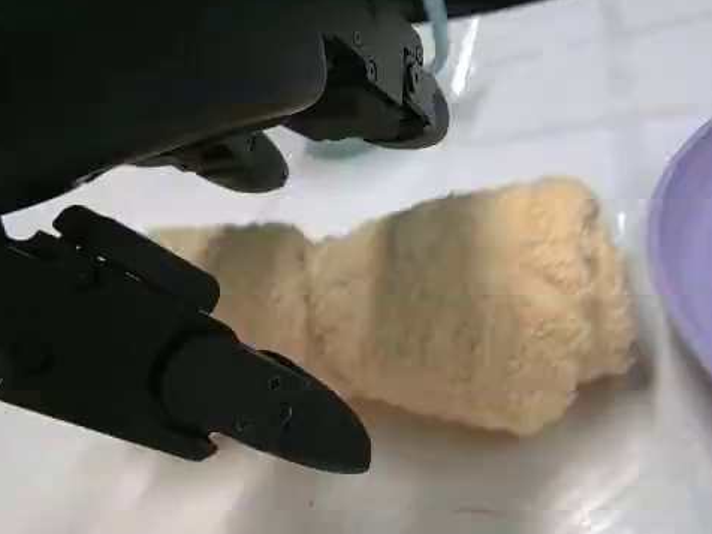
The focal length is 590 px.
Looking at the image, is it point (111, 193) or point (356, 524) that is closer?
point (356, 524)

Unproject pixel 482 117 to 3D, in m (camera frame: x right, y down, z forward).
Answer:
(0.067, -0.080, 0.315)

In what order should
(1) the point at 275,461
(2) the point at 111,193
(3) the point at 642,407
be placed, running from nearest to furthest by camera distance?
1. (3) the point at 642,407
2. (1) the point at 275,461
3. (2) the point at 111,193

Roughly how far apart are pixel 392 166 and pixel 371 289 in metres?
0.163

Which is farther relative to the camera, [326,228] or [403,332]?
[326,228]

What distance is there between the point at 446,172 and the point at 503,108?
0.192 feet

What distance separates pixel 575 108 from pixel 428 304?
0.184 metres

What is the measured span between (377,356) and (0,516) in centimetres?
17.1

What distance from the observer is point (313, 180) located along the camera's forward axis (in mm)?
334

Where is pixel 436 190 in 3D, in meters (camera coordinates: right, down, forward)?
(0.037, -0.036, 0.278)

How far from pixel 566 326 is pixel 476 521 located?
57 mm

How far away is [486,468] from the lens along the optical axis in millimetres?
164

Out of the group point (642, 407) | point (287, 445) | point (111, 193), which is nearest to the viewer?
point (287, 445)

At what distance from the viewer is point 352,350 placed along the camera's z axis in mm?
160

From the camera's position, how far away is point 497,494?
15.7 cm

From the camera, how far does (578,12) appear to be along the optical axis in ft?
1.213

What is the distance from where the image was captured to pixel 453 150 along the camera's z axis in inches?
11.80

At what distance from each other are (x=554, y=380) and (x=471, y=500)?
41 millimetres

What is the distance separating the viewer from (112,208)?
42.2 centimetres

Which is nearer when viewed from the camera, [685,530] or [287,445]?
[287,445]

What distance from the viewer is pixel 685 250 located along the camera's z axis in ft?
0.584

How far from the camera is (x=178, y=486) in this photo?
19.9 cm

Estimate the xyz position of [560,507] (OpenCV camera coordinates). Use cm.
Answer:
(5.0, 6.0, 14.9)
